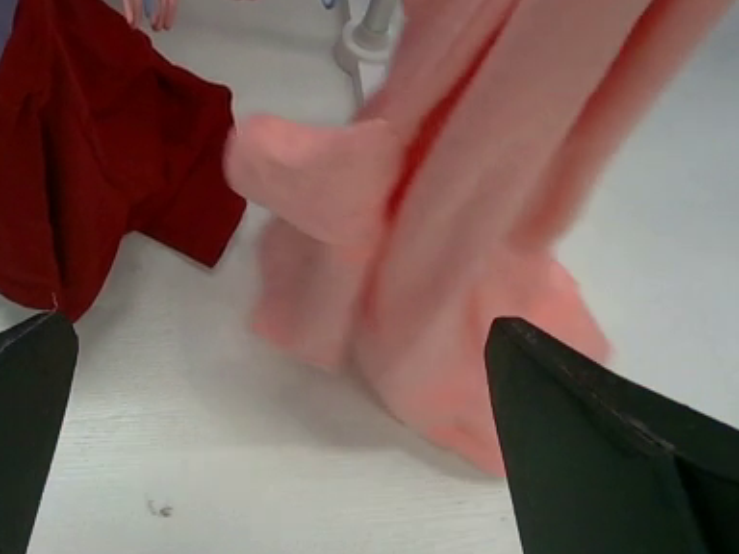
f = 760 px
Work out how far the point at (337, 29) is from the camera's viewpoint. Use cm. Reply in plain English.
Relative to the camera, the point at (337, 29) sits at a depth of 74.2 cm.

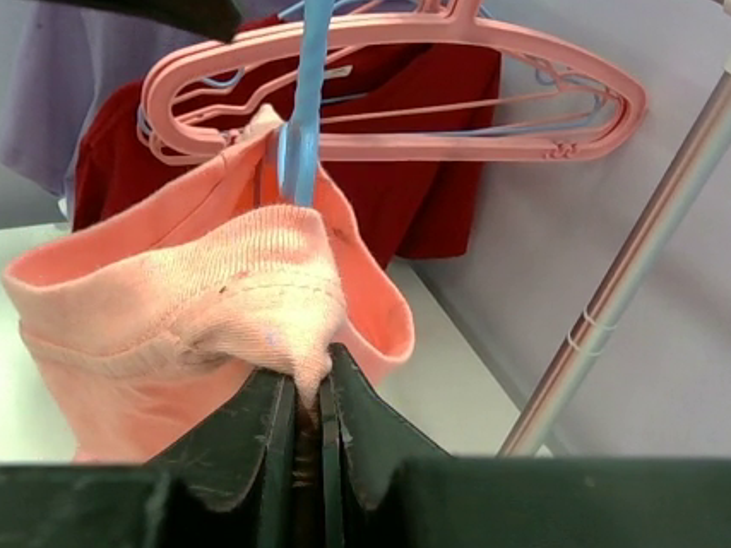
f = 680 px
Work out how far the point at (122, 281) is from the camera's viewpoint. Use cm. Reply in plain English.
Relative to the camera, the point at (122, 281) sits at a depth of 13.9 cm.

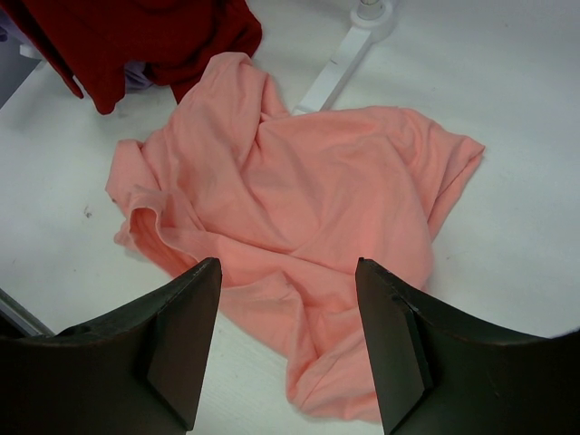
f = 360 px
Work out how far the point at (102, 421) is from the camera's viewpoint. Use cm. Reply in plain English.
Relative to the camera, the point at (102, 421) sits at a depth of 6.3 cm.

